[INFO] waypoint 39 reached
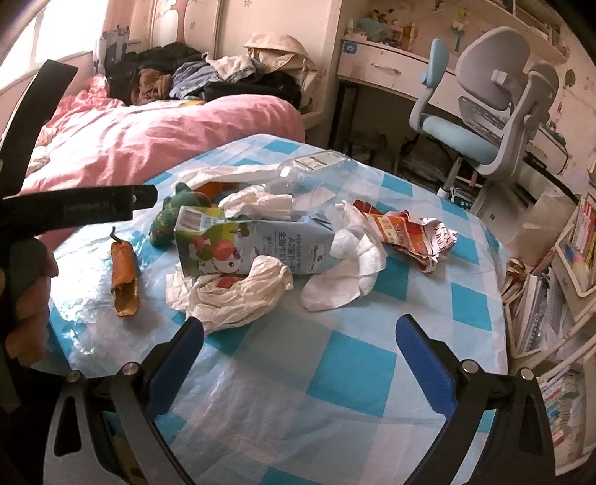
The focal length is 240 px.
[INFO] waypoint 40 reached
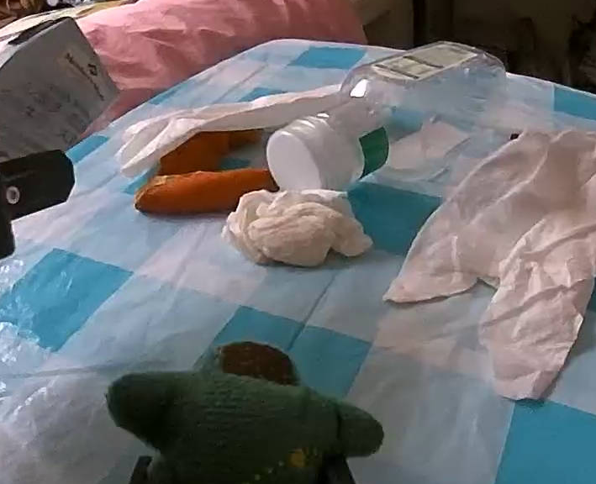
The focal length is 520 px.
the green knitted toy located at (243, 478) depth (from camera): 9.4 centimetres.
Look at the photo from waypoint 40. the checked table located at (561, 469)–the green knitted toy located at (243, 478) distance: 10.8 centimetres.
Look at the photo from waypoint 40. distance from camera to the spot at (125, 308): 20.8 centimetres.
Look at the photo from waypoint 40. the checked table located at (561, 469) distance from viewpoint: 13.7 centimetres.
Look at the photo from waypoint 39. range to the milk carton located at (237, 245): 16.7 centimetres.
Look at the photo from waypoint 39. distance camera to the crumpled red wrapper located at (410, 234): 24.7 centimetres.
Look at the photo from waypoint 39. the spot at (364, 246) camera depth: 19.4 centimetres.
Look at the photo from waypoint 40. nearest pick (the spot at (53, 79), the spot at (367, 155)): The spot at (53, 79).
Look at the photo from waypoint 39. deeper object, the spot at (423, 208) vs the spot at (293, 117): The spot at (293, 117).
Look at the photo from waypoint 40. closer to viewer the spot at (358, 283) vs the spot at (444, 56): The spot at (358, 283).
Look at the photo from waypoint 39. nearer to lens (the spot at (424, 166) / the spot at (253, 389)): The spot at (253, 389).
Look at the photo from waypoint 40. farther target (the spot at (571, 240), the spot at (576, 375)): The spot at (571, 240).
